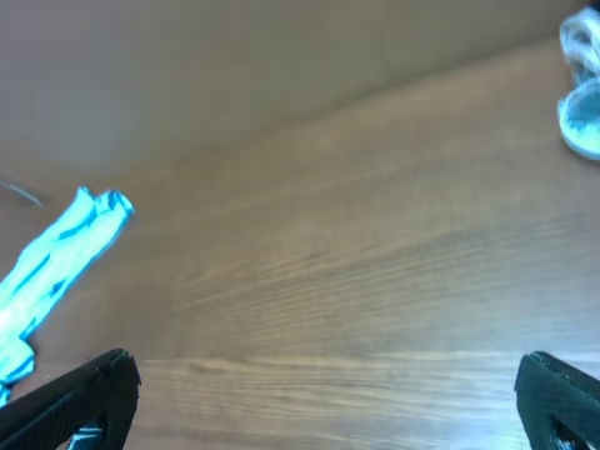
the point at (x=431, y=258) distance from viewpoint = 39.5 centimeters.
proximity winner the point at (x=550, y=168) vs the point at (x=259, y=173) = The point at (x=550, y=168).
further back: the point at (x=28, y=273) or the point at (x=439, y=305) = The point at (x=28, y=273).
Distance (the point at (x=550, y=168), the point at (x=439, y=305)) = 17.7 centimeters.
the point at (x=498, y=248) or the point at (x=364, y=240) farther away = The point at (x=364, y=240).
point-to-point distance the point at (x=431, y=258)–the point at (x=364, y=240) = 8.1 centimeters.
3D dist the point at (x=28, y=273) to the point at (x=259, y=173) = 49.8 centimeters.
